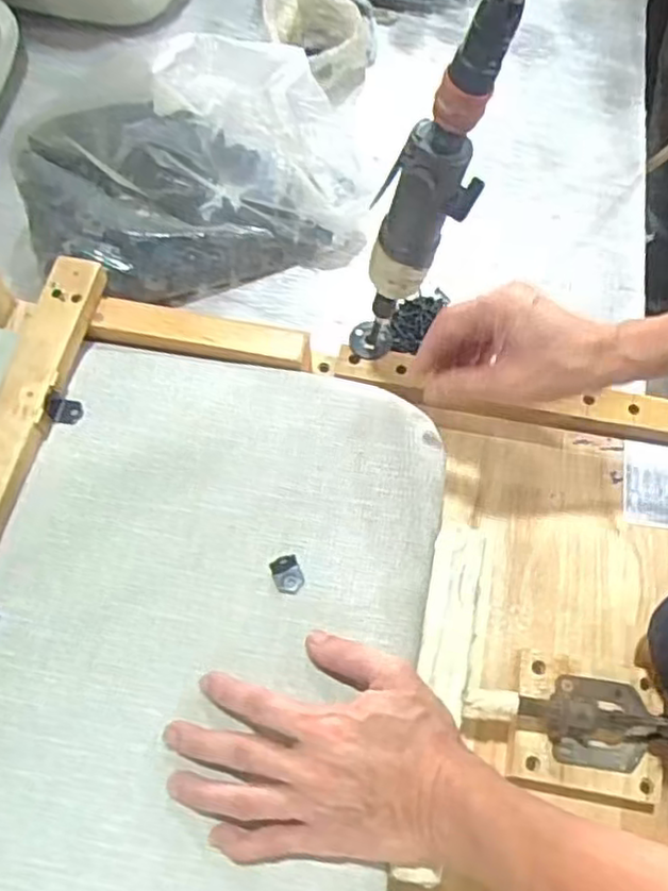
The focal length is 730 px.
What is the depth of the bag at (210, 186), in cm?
62.5
